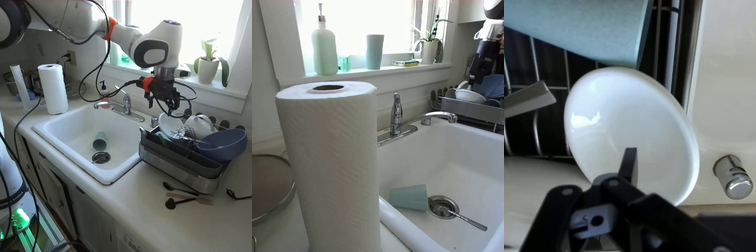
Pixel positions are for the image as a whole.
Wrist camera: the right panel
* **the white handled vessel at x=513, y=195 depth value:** 26 cm
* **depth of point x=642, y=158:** 23 cm
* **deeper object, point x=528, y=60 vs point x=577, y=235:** point x=528, y=60
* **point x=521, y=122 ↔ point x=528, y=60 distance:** 7 cm
